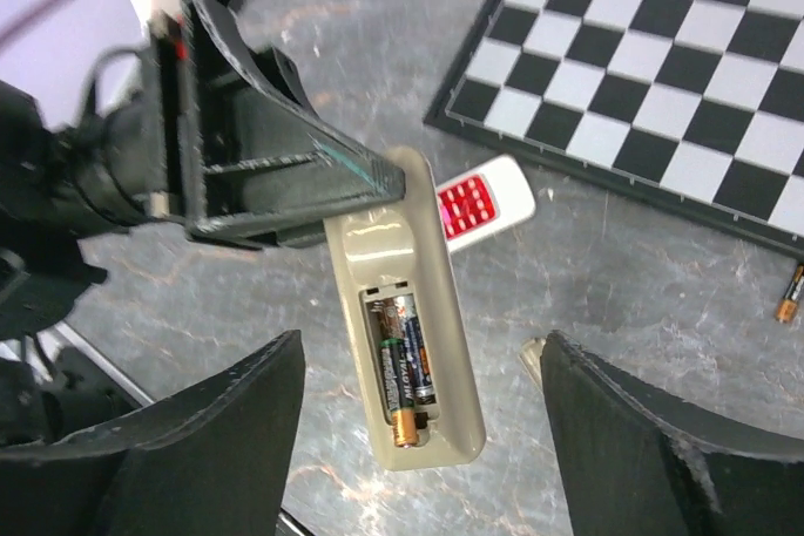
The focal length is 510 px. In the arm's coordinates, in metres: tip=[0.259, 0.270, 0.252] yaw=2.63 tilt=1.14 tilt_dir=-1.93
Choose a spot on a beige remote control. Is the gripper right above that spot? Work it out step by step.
Beige remote control: pixel (403, 293)
Spot straight below the gripper: (470, 355)
Error right in the image ≈ -0.024 m
Error up in the image ≈ 0.023 m
Image right, in the arm's axes = (cos(yaw), sin(yaw)) = (cos(2.63), sin(2.63)) = (-0.872, 0.490)
Image up, in the arm's axes = (-sin(yaw), cos(yaw)) = (-0.490, -0.872)
Move = error right * image right + error up * image up = -0.024 * (-0.872, 0.490) + 0.023 * (-0.490, -0.872) = (0.010, -0.032) m
New position = tip + move = (0.259, 0.270) + (0.010, -0.032) = (0.269, 0.238) m
Distance to move = sqrt(0.010^2 + (-0.032)^2) = 0.034 m
Lined up (within 0.02 m)? 0.034 >= 0.02, so no
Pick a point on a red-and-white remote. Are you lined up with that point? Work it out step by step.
Red-and-white remote: pixel (479, 202)
Spot straight below the gripper: (470, 355)
Error right in the image ≈ -0.032 m
Error up in the image ≈ 0.133 m
Image right, in the arm's axes = (cos(yaw), sin(yaw)) = (cos(2.63), sin(2.63)) = (-0.872, 0.490)
Image up, in the arm's axes = (-sin(yaw), cos(yaw)) = (-0.490, -0.872)
Move = error right * image right + error up * image up = -0.032 * (-0.872, 0.490) + 0.133 * (-0.490, -0.872) = (-0.037, -0.132) m
New position = tip + move = (0.259, 0.270) + (-0.037, -0.132) = (0.222, 0.138) m
Distance to move = sqrt((-0.037)^2 + (-0.132)^2) = 0.137 m
Lined up (within 0.02 m)? 0.137 >= 0.02, so no
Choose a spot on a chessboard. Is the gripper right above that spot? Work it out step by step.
Chessboard: pixel (731, 106)
Spot straight below the gripper: (470, 355)
Error right in the image ≈ 0.149 m
Error up in the image ≈ 0.179 m
Image right, in the arm's axes = (cos(yaw), sin(yaw)) = (cos(2.63), sin(2.63)) = (-0.872, 0.490)
Image up, in the arm's axes = (-sin(yaw), cos(yaw)) = (-0.490, -0.872)
Move = error right * image right + error up * image up = 0.149 * (-0.872, 0.490) + 0.179 * (-0.490, -0.872) = (-0.218, -0.083) m
New position = tip + move = (0.259, 0.270) + (-0.218, -0.083) = (0.041, 0.187) m
Distance to move = sqrt((-0.218)^2 + (-0.083)^2) = 0.233 m
Lined up (within 0.02 m)? 0.233 >= 0.02, so no
